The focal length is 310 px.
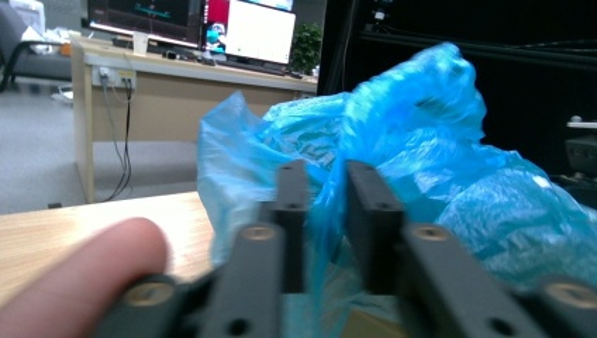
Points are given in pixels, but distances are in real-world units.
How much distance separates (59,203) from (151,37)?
1.01 meters

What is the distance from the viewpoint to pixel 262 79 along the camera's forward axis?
1.78 meters

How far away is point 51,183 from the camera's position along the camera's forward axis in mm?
1598

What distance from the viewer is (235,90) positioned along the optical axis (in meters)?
1.73

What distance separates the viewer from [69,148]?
2.02 metres

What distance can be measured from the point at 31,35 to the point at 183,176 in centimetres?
224.0

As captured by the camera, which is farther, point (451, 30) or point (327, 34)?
point (327, 34)

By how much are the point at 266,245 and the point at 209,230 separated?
0.39 meters

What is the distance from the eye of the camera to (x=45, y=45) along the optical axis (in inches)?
109.41

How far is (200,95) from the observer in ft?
5.29

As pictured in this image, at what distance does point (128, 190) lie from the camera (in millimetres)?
1707

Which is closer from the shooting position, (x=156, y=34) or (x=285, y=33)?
(x=156, y=34)

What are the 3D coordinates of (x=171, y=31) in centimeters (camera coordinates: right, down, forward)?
(-75.7, -82.0, 181.2)

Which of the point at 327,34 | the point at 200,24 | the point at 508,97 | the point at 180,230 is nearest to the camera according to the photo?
the point at 180,230

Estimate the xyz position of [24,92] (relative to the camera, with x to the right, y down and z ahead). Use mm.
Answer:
(-2595, -730, 2878)

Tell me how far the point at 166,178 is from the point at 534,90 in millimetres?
1916

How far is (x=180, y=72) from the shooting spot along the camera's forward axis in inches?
58.59

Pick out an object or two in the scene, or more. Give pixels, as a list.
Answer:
- bag (438,141)
